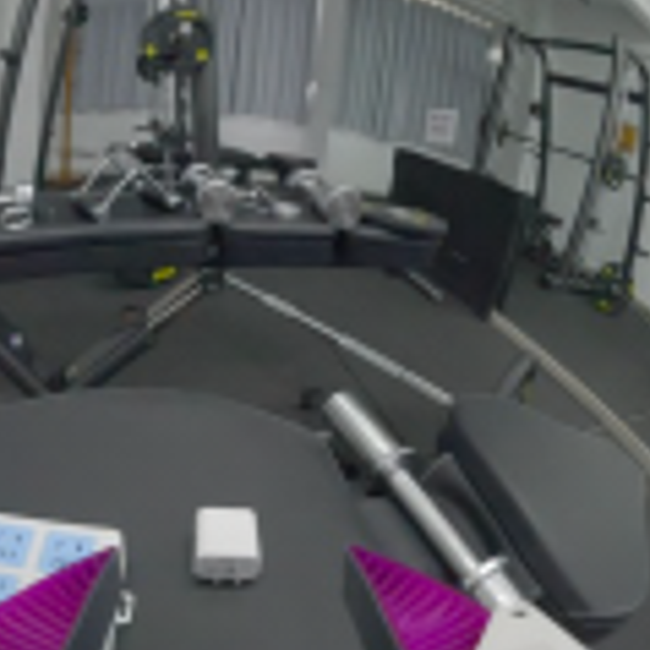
Quick one: depth of pixel (570, 122)?
Answer: 427 centimetres.
Quick one: depth of pixel (439, 188)?
Answer: 273 centimetres.
Quick one: depth of pixel (505, 325)?
Answer: 231 centimetres.
Quick one: depth of pixel (467, 379)?
Answer: 178 centimetres.
